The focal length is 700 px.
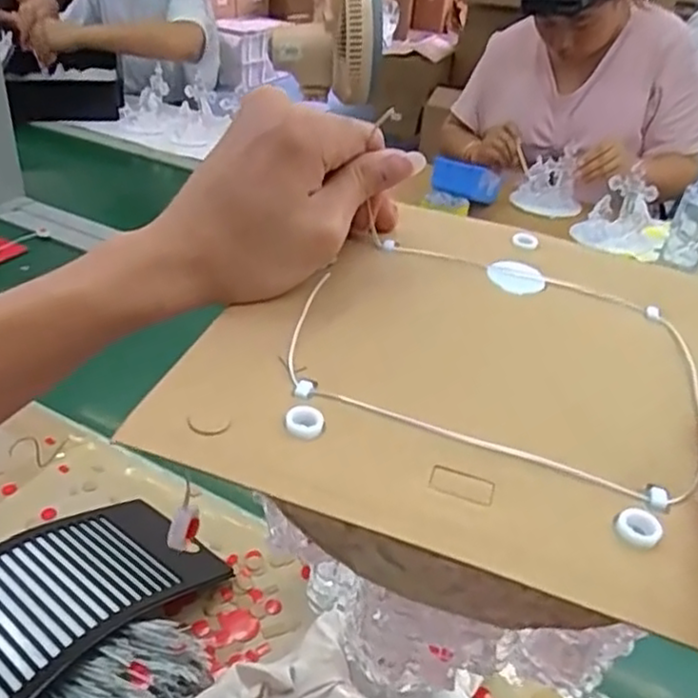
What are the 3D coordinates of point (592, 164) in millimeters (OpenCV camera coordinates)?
(434, -329, 1287)

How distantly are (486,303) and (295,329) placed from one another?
0.094 meters

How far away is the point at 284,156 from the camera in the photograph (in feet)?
0.890

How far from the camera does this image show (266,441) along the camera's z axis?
0.226 m

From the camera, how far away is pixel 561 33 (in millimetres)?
1384

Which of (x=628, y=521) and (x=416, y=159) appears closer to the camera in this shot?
(x=628, y=521)

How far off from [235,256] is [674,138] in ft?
4.475

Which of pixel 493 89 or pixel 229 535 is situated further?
pixel 493 89

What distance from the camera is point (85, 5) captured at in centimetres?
197.8

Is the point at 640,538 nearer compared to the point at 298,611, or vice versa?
the point at 640,538

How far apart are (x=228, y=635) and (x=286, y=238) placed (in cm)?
37.7

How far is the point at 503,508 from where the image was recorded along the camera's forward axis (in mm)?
217

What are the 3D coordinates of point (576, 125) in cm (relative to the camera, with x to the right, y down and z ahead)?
(45.5, -44.8, 144.6)

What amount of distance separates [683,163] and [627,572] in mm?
1415

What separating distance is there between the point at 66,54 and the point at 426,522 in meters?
1.877

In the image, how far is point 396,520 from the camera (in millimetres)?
207

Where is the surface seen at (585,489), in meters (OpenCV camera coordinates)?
(0.076, 0.046, 0.229)

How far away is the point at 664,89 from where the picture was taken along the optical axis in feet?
4.491

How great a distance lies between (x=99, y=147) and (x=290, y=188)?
4.952 feet

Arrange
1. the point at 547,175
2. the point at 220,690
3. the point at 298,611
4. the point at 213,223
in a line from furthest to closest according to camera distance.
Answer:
the point at 547,175, the point at 298,611, the point at 220,690, the point at 213,223

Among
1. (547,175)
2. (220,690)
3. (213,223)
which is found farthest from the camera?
(547,175)

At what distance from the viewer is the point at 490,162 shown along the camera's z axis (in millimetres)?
1459

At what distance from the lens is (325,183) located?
294mm
